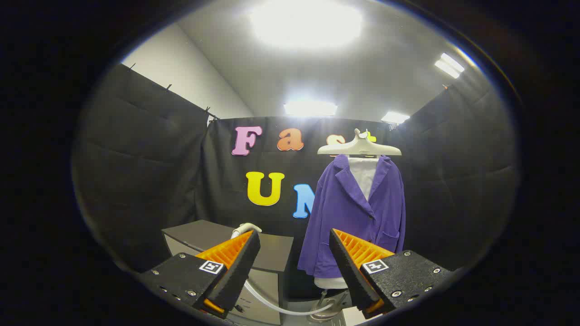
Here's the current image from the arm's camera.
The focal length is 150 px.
What's the distance to the white board at (364, 174) from the camera position (metres)? -> 0.543 metres.
If you measured straight from the purple jacket at (355, 217) to the grey cabinet at (213, 238) with a ruler, what would you get (metres)? -> 0.552 metres.
Need the closer of the grey cabinet at (213, 238) and point (231, 133) to the camera. -> The grey cabinet at (213, 238).
